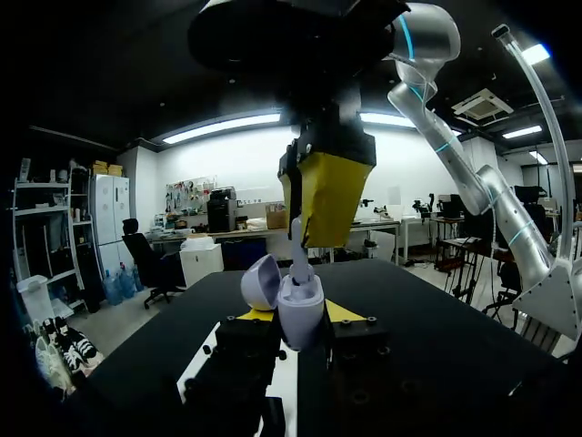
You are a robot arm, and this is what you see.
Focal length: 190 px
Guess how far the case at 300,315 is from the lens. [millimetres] Roughly 81 mm.
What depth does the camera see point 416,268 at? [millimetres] Roughly 2579 mm.
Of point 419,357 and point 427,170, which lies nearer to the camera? Point 419,357.
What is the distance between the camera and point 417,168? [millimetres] Roughly 3100 mm.
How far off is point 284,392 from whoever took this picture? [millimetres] Roughly 162 mm.
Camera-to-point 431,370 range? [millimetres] Roughly 159 mm.
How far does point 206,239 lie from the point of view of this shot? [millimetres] Roughly 2080 mm.
